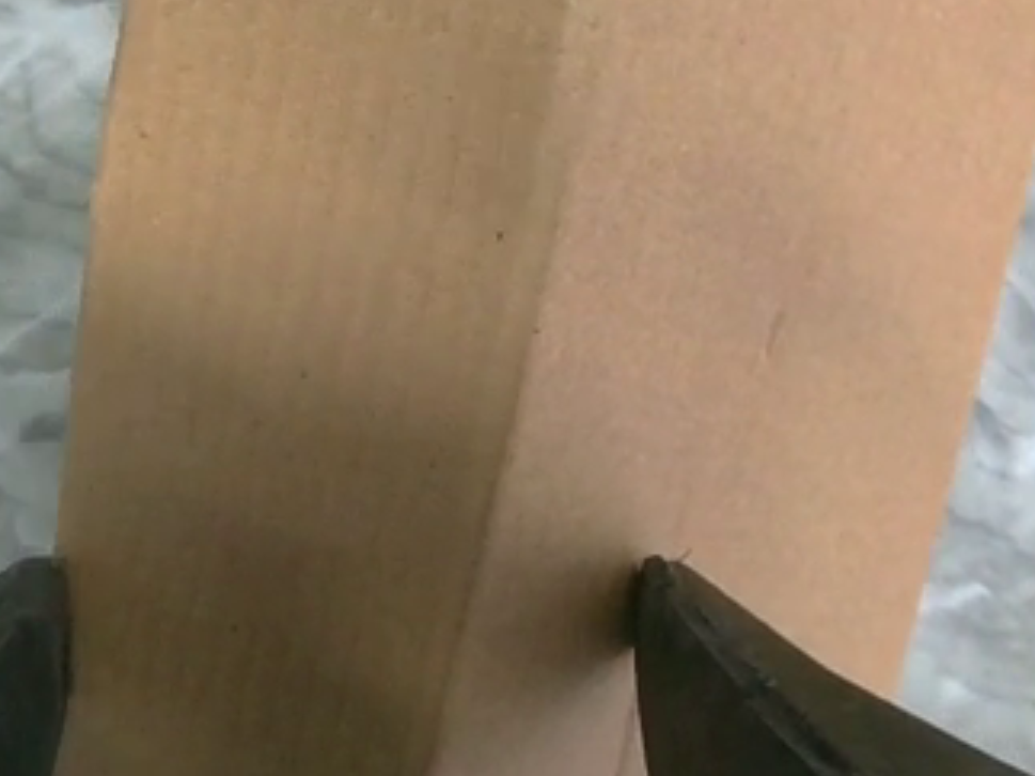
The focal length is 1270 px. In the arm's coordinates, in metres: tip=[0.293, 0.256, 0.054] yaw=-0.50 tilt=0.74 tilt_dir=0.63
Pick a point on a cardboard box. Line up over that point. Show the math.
Cardboard box: pixel (591, 56)
Where the gripper would land: (344, 591)
Gap right in the image ≈ 0.018 m
Gap up in the image ≈ 0.060 m
Image right, in the arm's axes = (cos(yaw), sin(yaw)) = (cos(-0.50), sin(-0.50)) = (0.878, -0.479)
Image up, in the arm's axes = (-sin(yaw), cos(yaw)) = (0.479, 0.878)
Move = gap right · image right + gap up · image up = 0.018 · (0.878, -0.479) + 0.060 · (0.479, 0.878) = (0.045, 0.044) m
New position = tip + move = (0.293, 0.256) + (0.045, 0.044) = (0.338, 0.300) m
Distance to move = √(0.045² + 0.044²) = 0.063 m
Lined up to begin with (within 0.02 m)? 0.063 ≥ 0.02, so no
